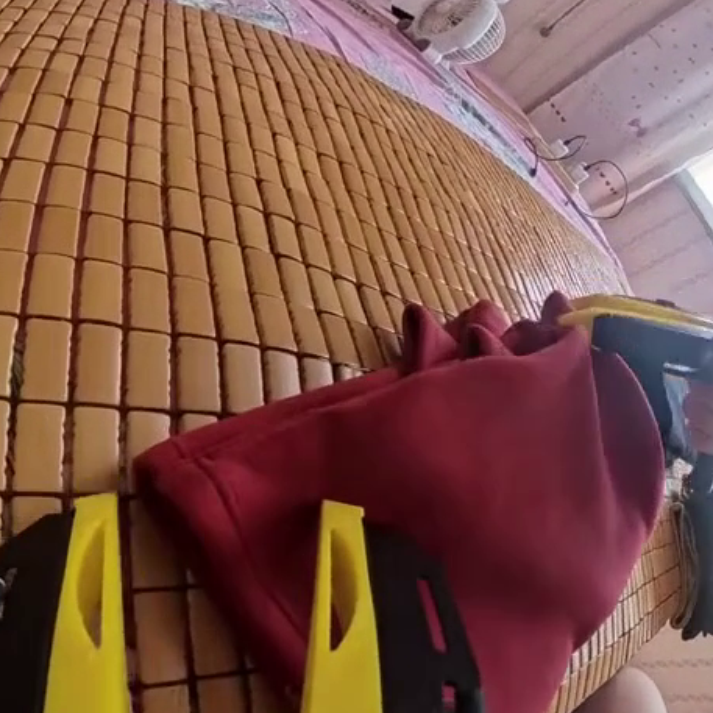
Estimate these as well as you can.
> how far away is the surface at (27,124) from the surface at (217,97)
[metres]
0.180 m
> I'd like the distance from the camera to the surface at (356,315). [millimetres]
305 mm
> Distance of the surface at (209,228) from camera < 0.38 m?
Yes
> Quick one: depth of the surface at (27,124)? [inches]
8.6 in
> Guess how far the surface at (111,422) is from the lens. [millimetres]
163 mm
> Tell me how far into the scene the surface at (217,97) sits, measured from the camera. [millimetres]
361 mm
